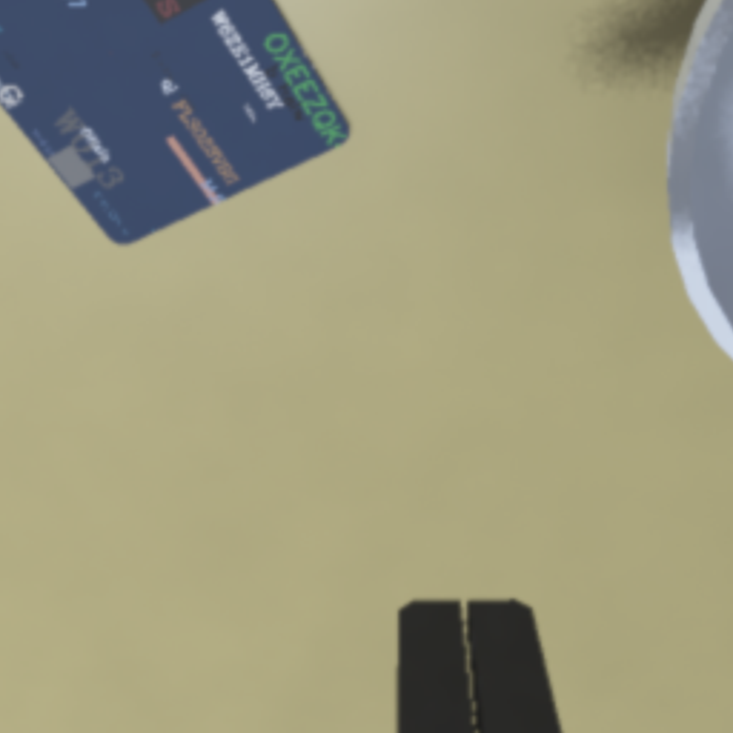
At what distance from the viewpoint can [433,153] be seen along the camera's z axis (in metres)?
0.190

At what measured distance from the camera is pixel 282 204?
0.199m

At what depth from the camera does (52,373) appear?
0.755ft

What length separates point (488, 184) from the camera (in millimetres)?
194

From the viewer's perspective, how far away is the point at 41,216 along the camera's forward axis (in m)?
0.203

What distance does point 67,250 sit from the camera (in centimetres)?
20.8

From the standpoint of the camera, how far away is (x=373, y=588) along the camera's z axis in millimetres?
274
